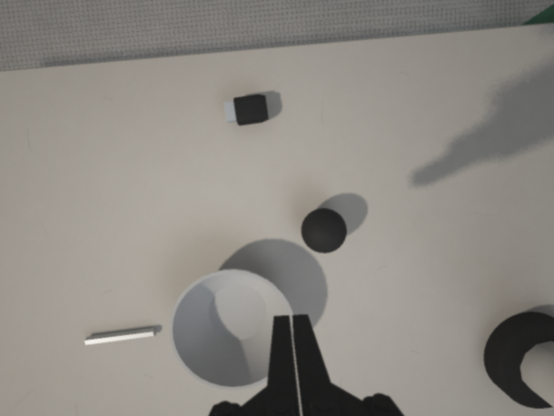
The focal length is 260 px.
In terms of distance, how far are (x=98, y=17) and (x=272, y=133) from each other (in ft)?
4.250

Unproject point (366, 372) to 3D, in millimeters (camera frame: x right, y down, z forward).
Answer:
(90, 167, 266)

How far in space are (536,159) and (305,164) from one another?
218mm

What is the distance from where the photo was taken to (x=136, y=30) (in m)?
1.079

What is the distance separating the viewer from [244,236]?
25.2 cm

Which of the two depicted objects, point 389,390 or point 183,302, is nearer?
point 183,302

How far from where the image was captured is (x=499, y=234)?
0.843 ft

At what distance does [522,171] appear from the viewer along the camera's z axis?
9.94 inches

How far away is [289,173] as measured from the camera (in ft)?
0.815

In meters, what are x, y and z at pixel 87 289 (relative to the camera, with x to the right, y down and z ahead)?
(-0.184, 0.079, 0.254)

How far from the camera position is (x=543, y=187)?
0.833 feet

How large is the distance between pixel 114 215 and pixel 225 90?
0.156m

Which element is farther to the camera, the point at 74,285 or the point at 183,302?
the point at 74,285

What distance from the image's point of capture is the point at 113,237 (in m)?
0.250

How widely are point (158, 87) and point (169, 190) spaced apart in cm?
9.2

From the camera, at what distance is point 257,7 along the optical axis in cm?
108.1
